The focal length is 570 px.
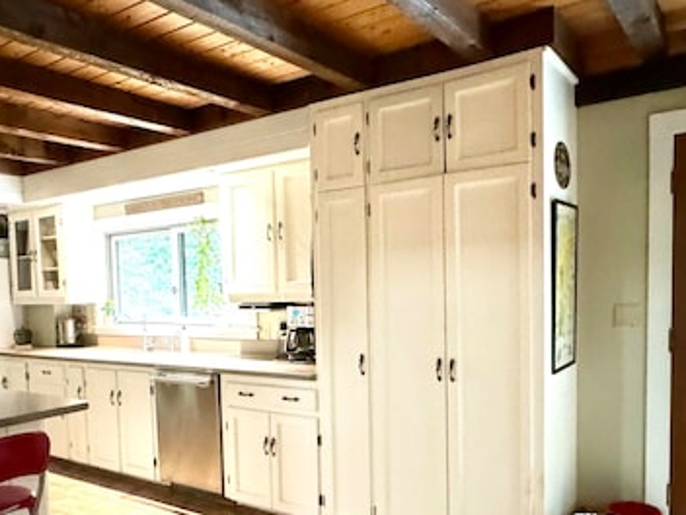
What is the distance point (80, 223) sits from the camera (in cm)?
495

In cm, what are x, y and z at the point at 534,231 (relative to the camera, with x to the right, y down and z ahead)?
(82, -11, 254)

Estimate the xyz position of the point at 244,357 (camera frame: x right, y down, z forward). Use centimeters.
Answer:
(-71, 73, 405)

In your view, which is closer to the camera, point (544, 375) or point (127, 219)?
point (544, 375)

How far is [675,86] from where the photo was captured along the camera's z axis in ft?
9.33

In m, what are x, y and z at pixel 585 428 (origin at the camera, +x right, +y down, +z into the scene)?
(1.26, 0.90, 3.00)

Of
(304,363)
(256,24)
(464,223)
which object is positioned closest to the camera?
(256,24)

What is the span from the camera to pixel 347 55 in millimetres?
2852

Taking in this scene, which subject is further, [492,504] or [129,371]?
[129,371]

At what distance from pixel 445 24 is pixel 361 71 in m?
0.69

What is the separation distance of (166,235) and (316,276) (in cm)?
215

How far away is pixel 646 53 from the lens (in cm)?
281

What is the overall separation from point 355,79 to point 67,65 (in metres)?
1.47

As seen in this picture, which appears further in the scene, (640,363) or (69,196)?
(69,196)

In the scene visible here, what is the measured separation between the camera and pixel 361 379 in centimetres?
301

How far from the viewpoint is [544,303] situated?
2549mm

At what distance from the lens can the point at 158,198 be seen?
4.70 metres

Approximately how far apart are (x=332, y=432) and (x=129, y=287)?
2.83 meters

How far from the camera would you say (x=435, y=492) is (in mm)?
2779

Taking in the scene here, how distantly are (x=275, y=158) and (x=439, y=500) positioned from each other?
2.17 metres

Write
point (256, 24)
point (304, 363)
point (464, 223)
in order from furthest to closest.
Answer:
point (304, 363) → point (464, 223) → point (256, 24)

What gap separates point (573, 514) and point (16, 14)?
327 cm

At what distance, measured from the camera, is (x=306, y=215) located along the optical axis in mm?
3612
